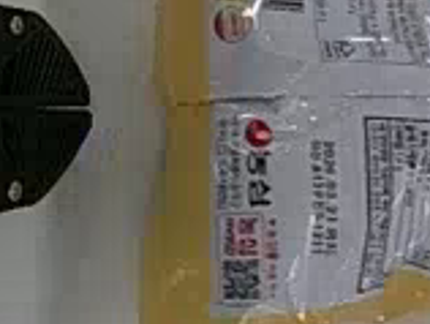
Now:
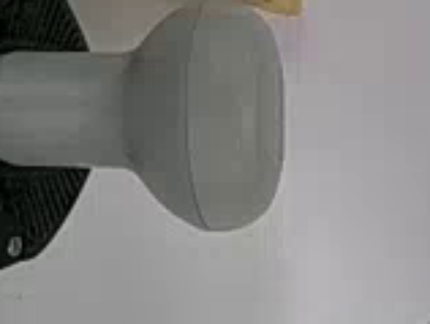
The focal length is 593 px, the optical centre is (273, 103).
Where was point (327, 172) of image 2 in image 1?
out of view
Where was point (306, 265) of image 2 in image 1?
out of view
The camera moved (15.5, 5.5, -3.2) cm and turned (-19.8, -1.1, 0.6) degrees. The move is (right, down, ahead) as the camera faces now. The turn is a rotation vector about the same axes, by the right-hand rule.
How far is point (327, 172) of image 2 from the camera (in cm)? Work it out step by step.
Match in image 1: out of view, so can't triangulate
Estimated depth ≈ 38.3 cm
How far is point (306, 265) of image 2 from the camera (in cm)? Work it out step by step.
Match in image 1: out of view, so can't triangulate
Estimated depth ≈ 36.7 cm
